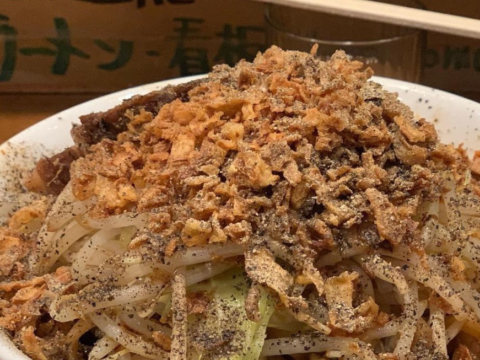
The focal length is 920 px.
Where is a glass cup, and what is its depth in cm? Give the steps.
Pixel: (352, 32)
Opposite edges: (264, 16), (424, 46)
Span in the image = sqrt((424 - 264)^2 + (46 - 16)^2) = 163 px
Physical span: about 7.6 cm
Depth = focal length * physical span / span in the image = 920 * 7.6 / 163 = 42.9 cm
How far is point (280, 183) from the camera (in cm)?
27.3
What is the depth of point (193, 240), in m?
0.27
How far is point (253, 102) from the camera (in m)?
0.29
